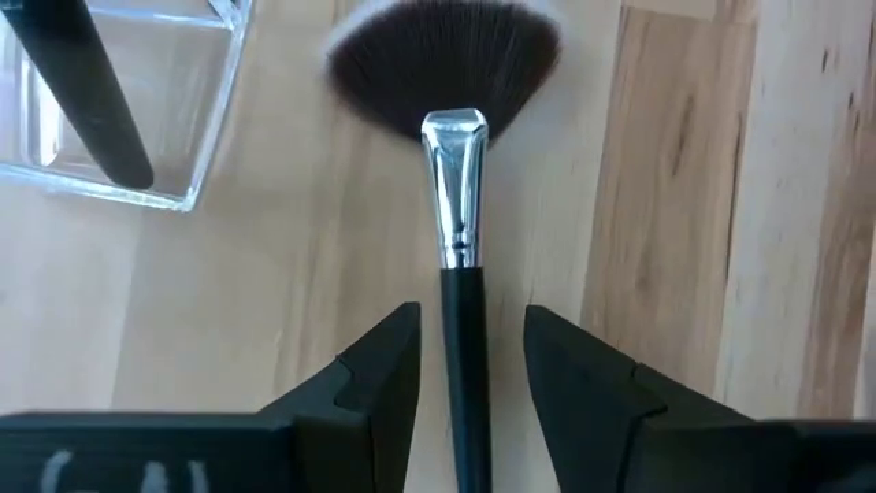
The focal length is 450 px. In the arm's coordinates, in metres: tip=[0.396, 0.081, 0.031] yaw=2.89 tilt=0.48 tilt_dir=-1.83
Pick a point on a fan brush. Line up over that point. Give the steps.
Fan brush: at (456, 206)
Spot straight below the gripper: (478, 325)
Gap right in the picture ≈ -0.006 m
Gap up in the picture ≈ 0.032 m
Picture right, in the arm's axes = (cos(yaw), sin(yaw)) = (cos(2.89), sin(2.89)) = (-0.969, 0.249)
Picture up, in the arm's axes = (-sin(yaw), cos(yaw)) = (-0.249, -0.969)
Move = gap right × picture right + gap up × picture up = -0.006 × (-0.969, 0.249) + 0.032 × (-0.249, -0.969) = (-0.002, -0.033) m
Target = tip + move = (0.396, 0.081) + (-0.002, -0.033) = (0.394, 0.048) m
Distance to move = √((-0.002)² + (-0.033)²) = 0.033 m
Already lined up (within 0.02 m)? 0.033 ≥ 0.02, so no
